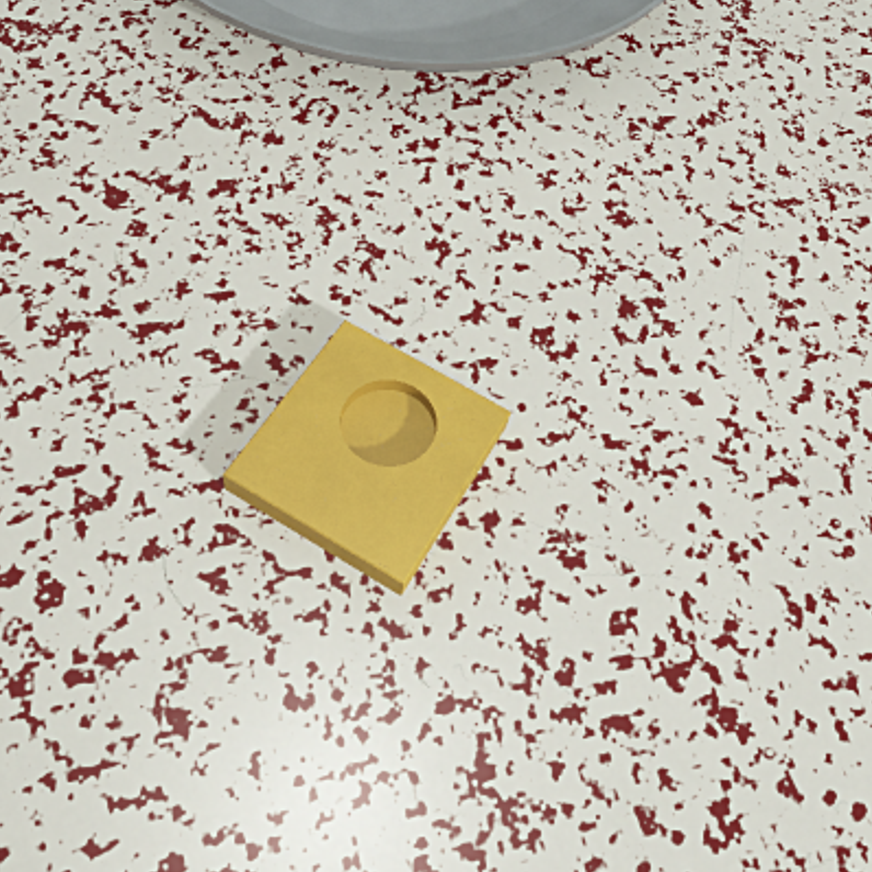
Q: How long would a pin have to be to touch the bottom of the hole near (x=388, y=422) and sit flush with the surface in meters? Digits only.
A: 0.006
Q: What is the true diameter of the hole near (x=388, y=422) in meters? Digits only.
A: 0.030
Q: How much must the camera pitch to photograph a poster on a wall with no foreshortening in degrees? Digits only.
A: 63
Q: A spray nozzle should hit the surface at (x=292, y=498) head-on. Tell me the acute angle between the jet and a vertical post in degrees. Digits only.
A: 1
